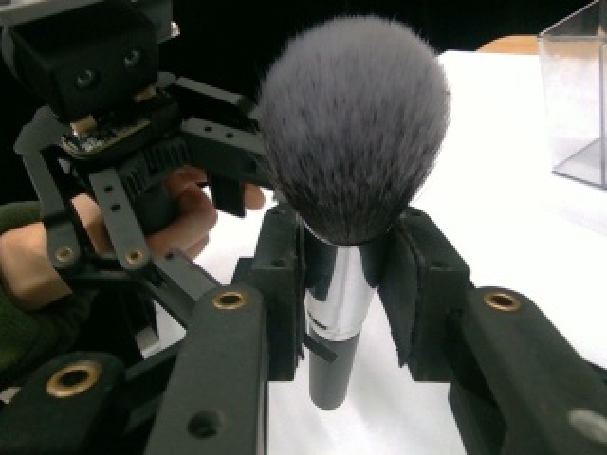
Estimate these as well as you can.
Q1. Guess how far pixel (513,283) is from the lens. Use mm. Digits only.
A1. 237

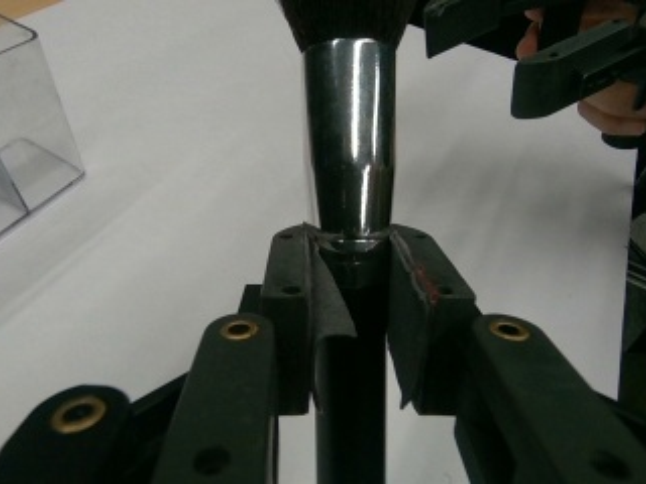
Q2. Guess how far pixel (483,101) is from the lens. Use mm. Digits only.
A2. 381

